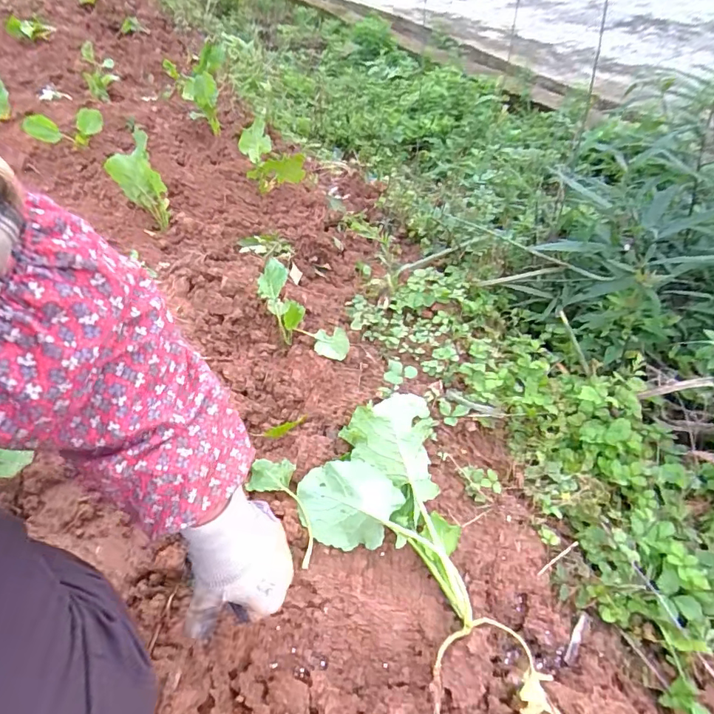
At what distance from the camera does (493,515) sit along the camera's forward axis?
571 mm

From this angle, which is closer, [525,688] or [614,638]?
[525,688]

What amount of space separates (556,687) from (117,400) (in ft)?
1.455

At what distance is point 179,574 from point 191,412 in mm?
250

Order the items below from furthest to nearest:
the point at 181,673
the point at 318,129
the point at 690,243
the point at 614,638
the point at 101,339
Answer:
the point at 318,129
the point at 690,243
the point at 614,638
the point at 181,673
the point at 101,339

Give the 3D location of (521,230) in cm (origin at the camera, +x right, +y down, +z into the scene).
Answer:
(39.0, -30.0, 114.8)

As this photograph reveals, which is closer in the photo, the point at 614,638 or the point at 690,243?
the point at 614,638

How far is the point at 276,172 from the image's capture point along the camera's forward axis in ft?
3.980

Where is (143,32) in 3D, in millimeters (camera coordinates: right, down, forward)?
(-989, -1498, 2240)

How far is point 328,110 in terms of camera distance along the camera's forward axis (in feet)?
8.022

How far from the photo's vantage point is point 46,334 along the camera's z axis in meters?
0.240

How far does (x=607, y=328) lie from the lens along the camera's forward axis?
87.7 cm

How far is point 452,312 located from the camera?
3.182 ft

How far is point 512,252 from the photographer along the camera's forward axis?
111.2cm

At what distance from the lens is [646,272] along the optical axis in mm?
794

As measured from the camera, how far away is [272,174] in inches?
48.10

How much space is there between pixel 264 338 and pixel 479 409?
346mm

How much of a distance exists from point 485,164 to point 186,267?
1.729m

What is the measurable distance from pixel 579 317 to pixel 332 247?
52.9 cm

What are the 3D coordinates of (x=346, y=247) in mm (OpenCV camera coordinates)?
(-24, -248, 1093)

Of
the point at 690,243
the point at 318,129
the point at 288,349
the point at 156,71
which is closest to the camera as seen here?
the point at 288,349

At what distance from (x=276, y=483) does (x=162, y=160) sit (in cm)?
108.5

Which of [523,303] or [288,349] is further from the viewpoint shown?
[523,303]
